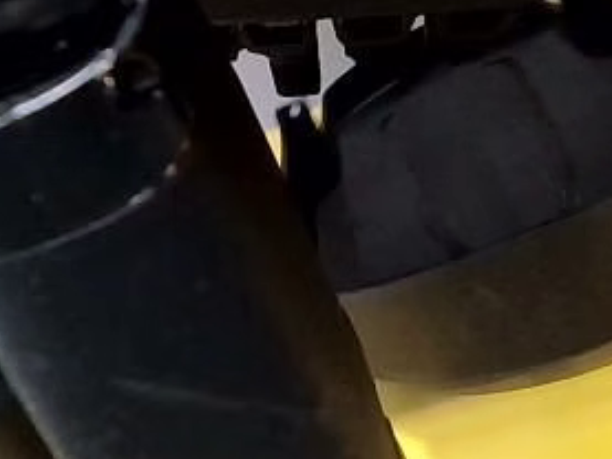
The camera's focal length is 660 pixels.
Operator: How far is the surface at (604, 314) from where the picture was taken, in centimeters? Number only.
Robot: 16.7
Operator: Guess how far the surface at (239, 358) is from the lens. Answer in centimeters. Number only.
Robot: 6.2
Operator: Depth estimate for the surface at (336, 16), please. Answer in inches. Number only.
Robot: 3.0
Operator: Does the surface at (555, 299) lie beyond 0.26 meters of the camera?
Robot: No
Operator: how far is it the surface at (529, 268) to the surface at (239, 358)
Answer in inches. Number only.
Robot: 4.5
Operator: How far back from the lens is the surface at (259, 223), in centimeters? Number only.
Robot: 6.2
